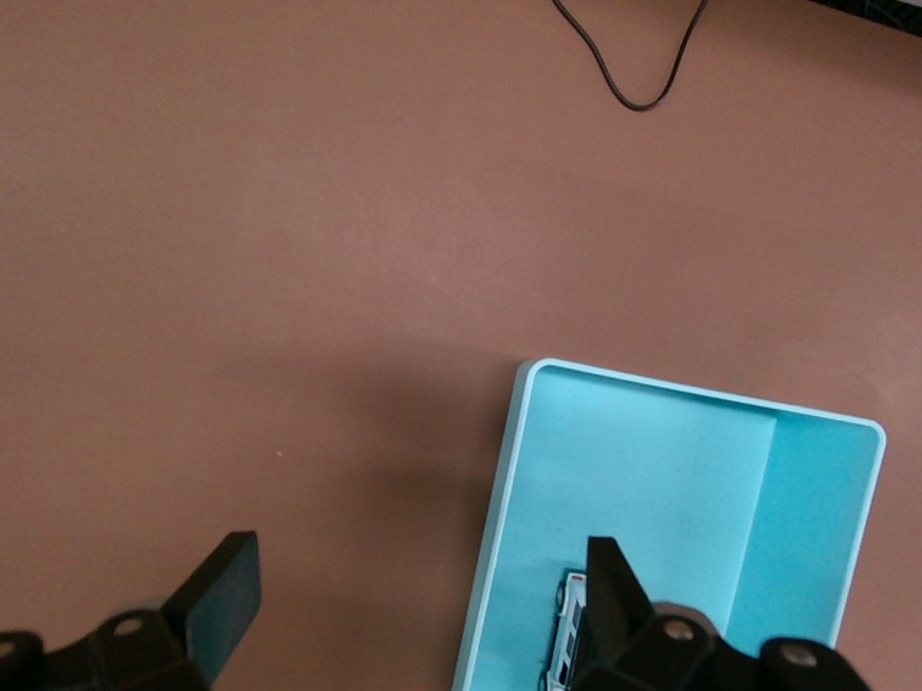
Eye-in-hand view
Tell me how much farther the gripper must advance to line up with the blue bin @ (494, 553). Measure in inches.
Around 7.2 inches.

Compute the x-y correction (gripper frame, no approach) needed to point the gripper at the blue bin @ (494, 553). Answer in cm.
3.2 centimetres right / 9.5 centimetres down.

